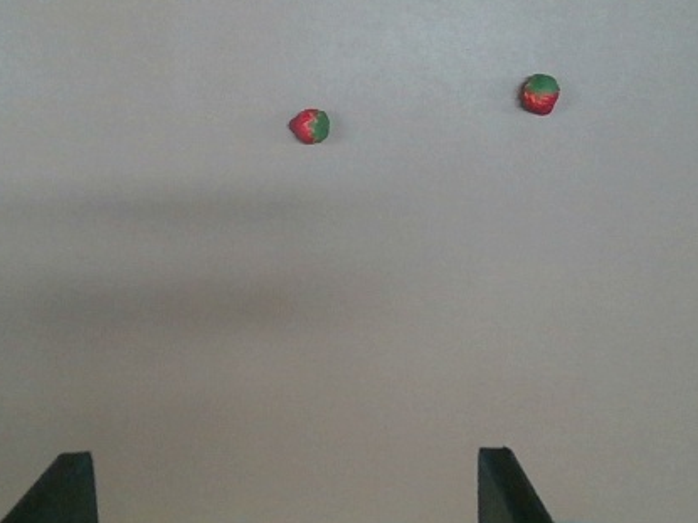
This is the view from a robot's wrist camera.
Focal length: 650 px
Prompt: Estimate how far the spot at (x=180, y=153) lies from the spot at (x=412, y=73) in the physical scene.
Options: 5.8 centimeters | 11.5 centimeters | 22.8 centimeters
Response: 22.8 centimeters

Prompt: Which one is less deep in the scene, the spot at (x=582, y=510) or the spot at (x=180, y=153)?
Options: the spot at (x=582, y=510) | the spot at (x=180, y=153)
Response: the spot at (x=180, y=153)

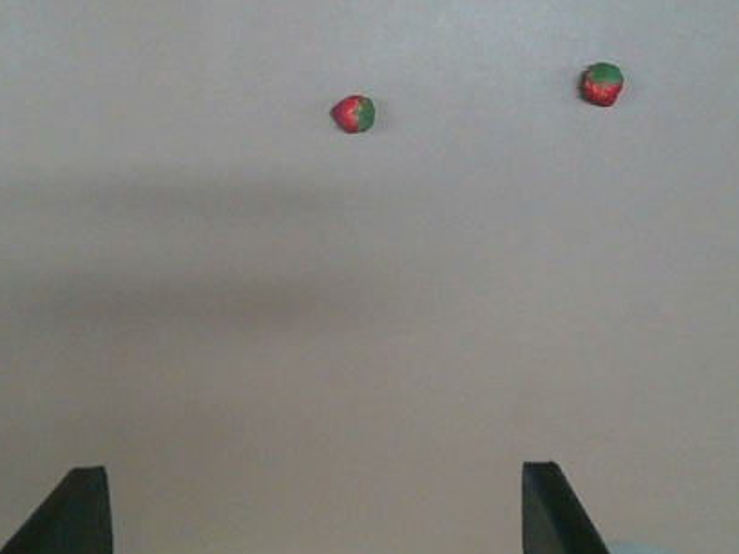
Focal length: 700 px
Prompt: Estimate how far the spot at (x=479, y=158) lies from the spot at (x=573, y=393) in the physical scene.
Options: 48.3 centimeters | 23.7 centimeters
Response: 23.7 centimeters

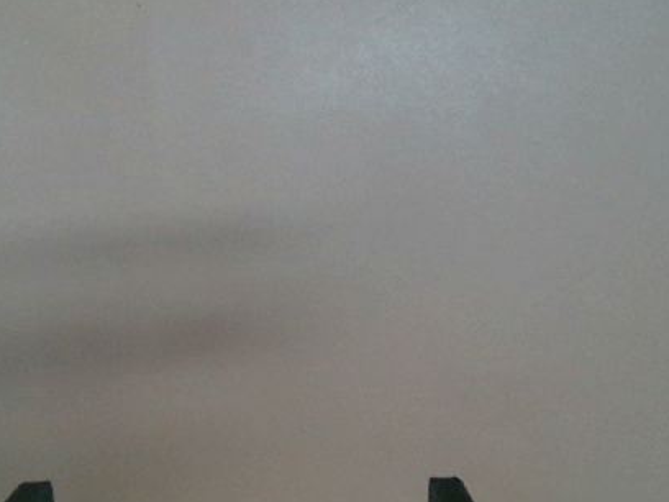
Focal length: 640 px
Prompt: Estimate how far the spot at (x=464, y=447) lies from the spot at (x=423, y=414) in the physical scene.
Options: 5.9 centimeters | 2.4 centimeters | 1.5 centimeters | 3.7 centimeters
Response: 5.9 centimeters

